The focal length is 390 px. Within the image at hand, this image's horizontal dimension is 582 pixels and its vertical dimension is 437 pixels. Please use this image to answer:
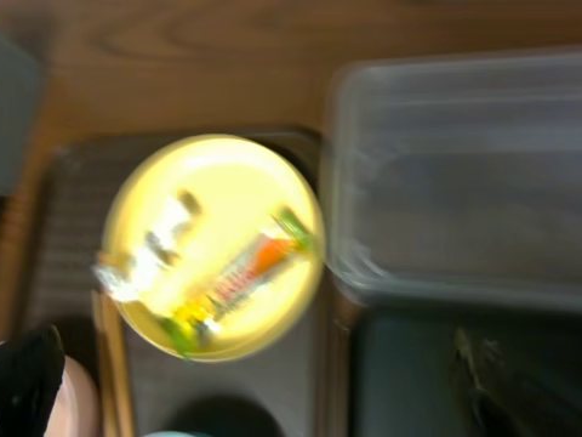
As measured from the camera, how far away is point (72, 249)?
1.194ft

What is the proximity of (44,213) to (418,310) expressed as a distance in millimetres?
364

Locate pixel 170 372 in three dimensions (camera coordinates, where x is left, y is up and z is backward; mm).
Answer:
(102, -129, -321)

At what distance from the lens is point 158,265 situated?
32.8 centimetres

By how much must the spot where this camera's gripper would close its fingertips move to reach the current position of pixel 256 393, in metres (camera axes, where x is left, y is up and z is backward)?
(0.018, -0.103, -0.212)

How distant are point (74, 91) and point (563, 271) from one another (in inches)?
19.00

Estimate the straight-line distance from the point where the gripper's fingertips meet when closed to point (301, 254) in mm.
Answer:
224

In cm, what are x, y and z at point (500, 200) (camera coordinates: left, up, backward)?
(-15.4, 1.3, -30.8)

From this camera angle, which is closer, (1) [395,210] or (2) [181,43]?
(1) [395,210]

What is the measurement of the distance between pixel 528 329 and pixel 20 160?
49.7 centimetres

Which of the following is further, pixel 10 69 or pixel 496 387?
pixel 10 69

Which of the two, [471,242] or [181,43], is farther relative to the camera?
[181,43]

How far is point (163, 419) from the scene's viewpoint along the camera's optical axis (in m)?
0.31

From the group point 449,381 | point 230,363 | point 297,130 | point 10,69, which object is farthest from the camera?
point 10,69

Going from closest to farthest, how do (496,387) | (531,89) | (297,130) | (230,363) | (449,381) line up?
1. (496,387)
2. (531,89)
3. (449,381)
4. (230,363)
5. (297,130)

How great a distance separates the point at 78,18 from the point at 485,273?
19.78 inches

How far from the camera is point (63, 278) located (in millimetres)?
358

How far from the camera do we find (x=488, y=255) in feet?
0.99

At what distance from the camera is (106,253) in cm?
35.7

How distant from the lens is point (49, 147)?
0.40m

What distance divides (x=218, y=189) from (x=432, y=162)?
17.8 cm

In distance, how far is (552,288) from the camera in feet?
0.95

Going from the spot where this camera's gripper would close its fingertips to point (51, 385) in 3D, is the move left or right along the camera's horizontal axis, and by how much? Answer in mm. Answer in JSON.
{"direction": "left", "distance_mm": 45}

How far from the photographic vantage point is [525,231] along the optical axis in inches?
11.82

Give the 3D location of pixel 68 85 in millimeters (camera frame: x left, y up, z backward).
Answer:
(252, 151, -420)

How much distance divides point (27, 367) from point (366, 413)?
265 mm

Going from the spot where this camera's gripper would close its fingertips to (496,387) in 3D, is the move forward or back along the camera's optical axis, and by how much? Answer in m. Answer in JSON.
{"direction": "back", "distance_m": 0.017}
